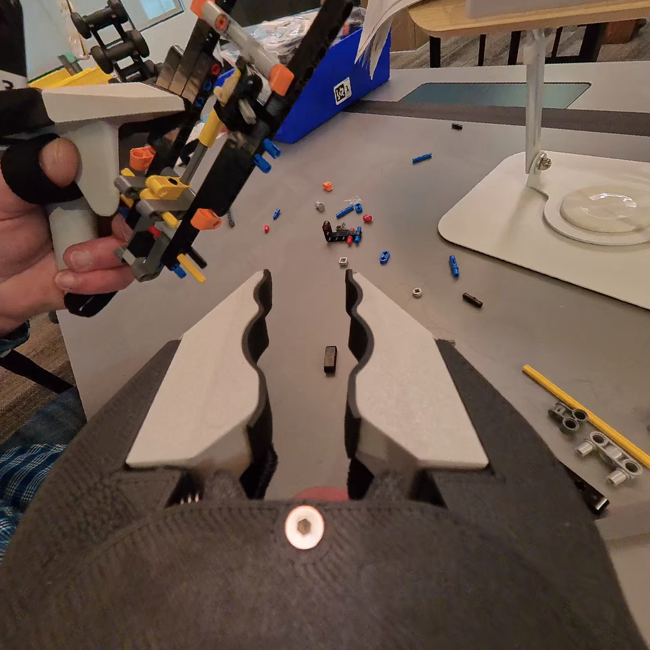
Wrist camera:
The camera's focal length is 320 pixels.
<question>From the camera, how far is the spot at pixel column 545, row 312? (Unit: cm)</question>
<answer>About 24.4 cm.</answer>
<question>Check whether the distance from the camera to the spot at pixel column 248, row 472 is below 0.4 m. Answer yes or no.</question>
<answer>Yes.</answer>
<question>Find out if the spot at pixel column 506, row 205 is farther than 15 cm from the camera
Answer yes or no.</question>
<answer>Yes.</answer>
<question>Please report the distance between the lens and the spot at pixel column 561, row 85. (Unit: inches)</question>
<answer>About 17.1 in.</answer>
